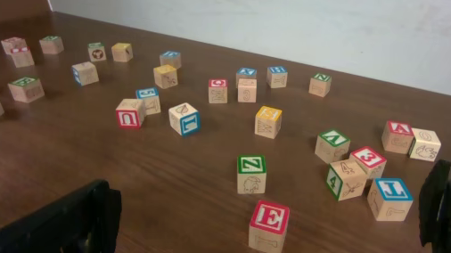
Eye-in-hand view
* **the cube at pixel x=389, y=199 horizontal side vs hand:** right
* **Camera frame vertical offset sign from the gripper axis for the cube at pixel x=389, y=199:** down
